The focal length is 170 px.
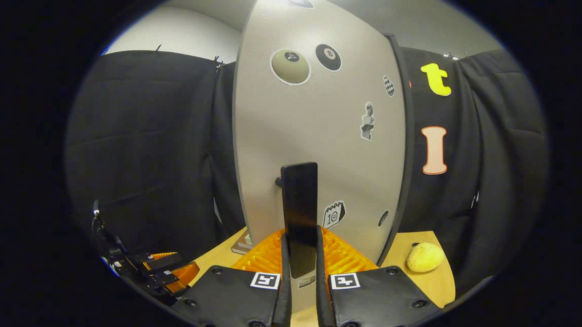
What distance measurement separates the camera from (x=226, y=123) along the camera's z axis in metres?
0.982

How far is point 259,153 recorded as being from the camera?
11.5 cm

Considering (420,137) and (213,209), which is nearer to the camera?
(420,137)

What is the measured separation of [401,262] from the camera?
0.439 m

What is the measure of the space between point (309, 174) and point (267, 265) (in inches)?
2.95

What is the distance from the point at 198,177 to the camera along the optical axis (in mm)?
956

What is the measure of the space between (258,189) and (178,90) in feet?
3.578

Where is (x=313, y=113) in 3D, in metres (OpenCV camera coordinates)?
(0.019, -0.050, 0.135)

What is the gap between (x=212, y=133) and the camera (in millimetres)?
1017

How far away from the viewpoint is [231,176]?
3.435ft

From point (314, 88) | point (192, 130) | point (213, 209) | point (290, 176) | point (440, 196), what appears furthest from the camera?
point (213, 209)

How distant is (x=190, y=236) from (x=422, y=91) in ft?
5.923

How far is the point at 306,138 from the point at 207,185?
3.554ft

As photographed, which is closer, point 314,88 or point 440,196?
point 314,88

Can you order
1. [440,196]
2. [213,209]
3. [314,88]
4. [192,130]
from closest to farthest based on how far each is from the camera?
[314,88], [440,196], [192,130], [213,209]

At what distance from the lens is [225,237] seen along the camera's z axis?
3.779 ft

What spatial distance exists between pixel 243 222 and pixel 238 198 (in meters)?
0.238

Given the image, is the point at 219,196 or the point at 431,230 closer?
the point at 431,230

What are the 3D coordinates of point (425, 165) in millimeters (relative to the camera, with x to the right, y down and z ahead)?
(737, 16, 667)

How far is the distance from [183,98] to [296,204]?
3.626 feet

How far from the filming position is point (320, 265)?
78 millimetres

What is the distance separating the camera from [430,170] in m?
0.655

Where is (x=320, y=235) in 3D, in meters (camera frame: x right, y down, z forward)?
(0.022, 0.065, 0.115)
